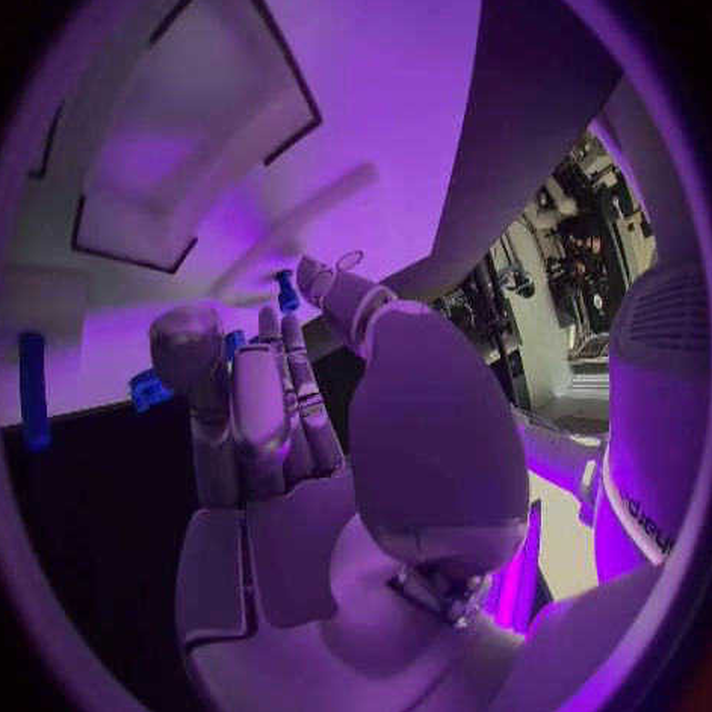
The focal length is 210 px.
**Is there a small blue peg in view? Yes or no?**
Yes.

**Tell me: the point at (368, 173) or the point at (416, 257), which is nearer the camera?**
The point at (368, 173).

